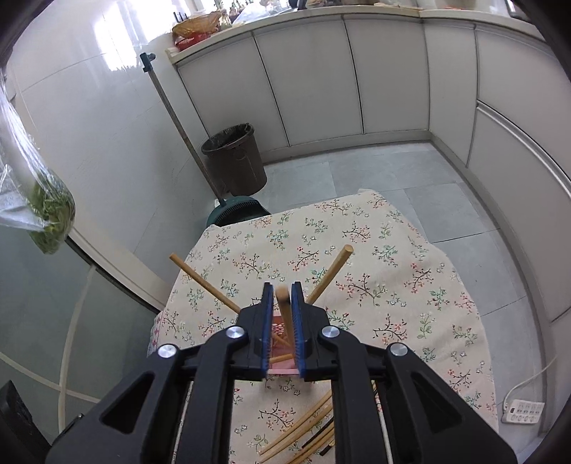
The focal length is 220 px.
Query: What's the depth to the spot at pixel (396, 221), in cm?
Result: Approximately 40.7 centimetres.
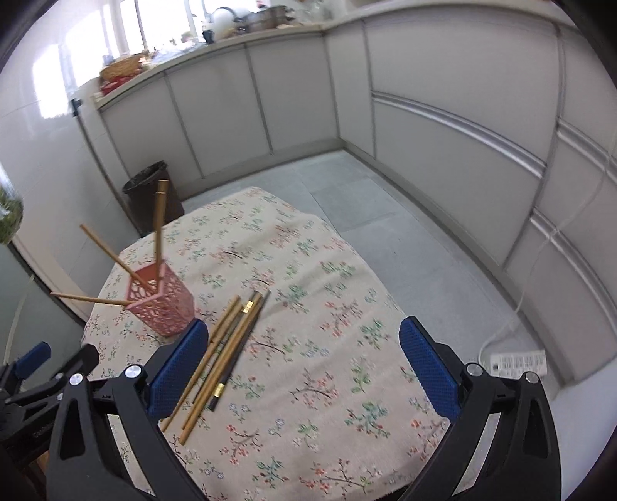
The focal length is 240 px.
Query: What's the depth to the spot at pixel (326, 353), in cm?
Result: Approximately 28.1 centimetres.
